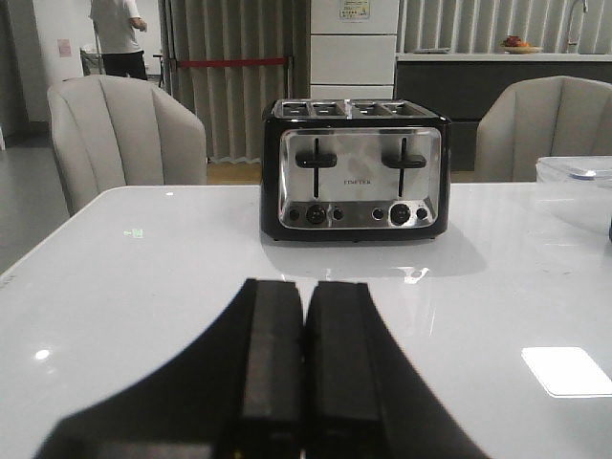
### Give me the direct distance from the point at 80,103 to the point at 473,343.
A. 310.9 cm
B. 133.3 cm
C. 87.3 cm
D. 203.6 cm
B.

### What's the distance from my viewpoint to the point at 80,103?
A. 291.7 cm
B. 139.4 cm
B.

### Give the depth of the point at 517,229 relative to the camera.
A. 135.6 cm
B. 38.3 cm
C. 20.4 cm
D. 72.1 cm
D.

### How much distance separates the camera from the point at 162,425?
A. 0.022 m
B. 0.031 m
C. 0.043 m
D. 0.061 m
D.

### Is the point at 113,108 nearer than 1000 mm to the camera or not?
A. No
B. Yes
A.

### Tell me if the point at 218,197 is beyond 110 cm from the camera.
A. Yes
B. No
B.

